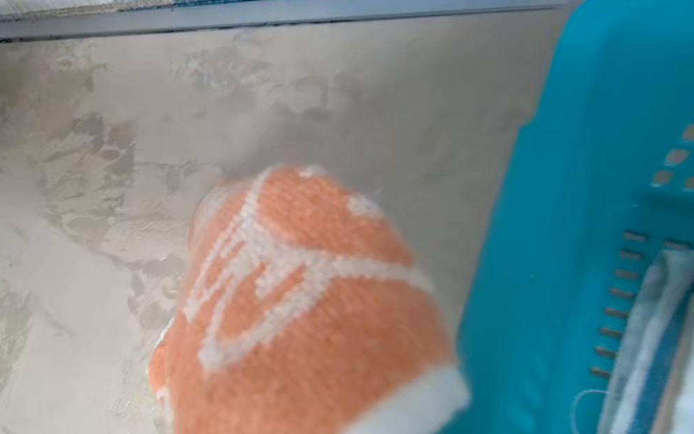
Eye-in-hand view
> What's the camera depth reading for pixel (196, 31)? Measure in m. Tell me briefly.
The depth of pixel (196, 31) is 0.367 metres.
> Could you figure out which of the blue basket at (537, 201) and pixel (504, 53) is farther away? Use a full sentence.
Comparing how far the blue basket at (537, 201) and pixel (504, 53) are from the camera, the farther is pixel (504, 53).
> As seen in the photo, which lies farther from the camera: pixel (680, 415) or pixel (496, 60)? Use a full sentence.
Between pixel (680, 415) and pixel (496, 60), the object deeper in the scene is pixel (496, 60).
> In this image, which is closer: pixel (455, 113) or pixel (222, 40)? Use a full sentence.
For pixel (455, 113) versus pixel (222, 40), closer to the camera is pixel (455, 113).
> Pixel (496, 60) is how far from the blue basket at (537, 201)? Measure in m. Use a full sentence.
The actual distance between the blue basket at (537, 201) and pixel (496, 60) is close to 0.163 metres.
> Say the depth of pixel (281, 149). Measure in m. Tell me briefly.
The depth of pixel (281, 149) is 0.317 metres.
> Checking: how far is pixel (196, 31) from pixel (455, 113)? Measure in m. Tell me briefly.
Straight-line distance, pixel (196, 31) to pixel (455, 113): 0.206 metres.
